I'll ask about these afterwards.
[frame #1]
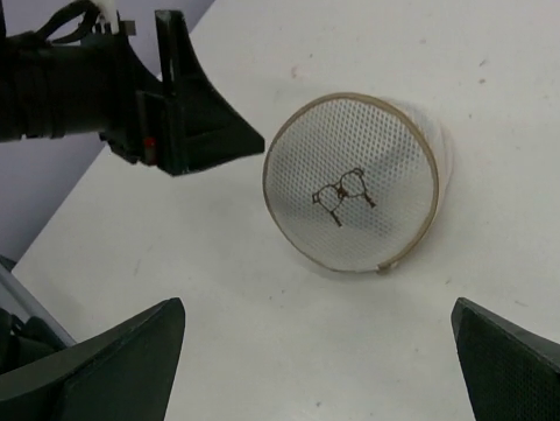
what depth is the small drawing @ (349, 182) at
0.393 m
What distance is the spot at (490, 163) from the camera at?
0.429 m
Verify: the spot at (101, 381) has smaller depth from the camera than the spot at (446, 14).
yep
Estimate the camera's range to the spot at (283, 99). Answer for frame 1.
0.633 m
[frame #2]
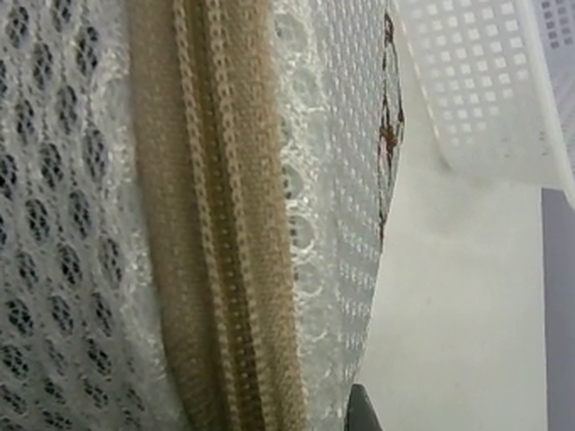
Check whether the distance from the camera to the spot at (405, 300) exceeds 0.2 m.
yep
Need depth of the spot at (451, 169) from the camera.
0.497 m
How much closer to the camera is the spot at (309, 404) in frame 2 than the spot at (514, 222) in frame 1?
0.313 m
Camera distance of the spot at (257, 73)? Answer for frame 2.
0.073 m
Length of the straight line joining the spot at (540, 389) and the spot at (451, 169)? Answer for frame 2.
0.262 m
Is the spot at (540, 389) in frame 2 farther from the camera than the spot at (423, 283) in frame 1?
yep
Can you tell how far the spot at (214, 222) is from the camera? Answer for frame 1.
0.581 m
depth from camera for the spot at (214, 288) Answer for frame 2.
0.075 m
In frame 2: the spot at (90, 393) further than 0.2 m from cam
nope
